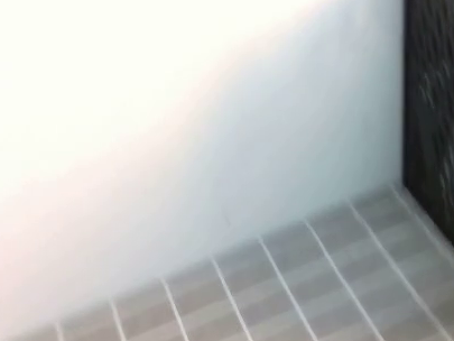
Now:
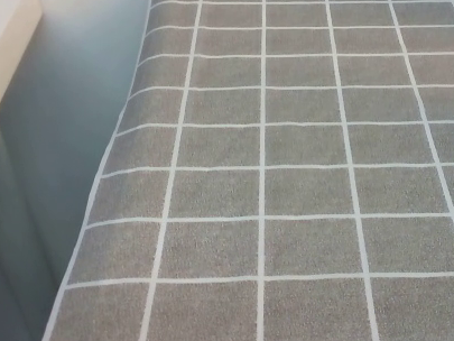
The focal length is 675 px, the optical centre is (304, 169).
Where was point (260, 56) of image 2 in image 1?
out of view
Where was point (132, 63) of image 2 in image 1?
out of view
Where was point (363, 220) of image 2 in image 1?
out of view
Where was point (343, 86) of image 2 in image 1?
out of view
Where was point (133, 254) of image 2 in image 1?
out of view
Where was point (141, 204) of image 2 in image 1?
out of view
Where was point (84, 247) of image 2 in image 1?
out of view
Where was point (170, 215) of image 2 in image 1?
out of view
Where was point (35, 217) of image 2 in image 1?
out of view
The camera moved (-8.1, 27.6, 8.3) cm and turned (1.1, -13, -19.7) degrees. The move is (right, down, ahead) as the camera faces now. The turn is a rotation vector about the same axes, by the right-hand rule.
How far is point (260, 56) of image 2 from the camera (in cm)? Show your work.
Same point in image 1: out of view, so can't triangulate
Depth by eye ≈ 45.6 cm
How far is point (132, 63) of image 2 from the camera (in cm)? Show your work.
Same point in image 1: out of view, so can't triangulate
Depth by eye ≈ 59.1 cm
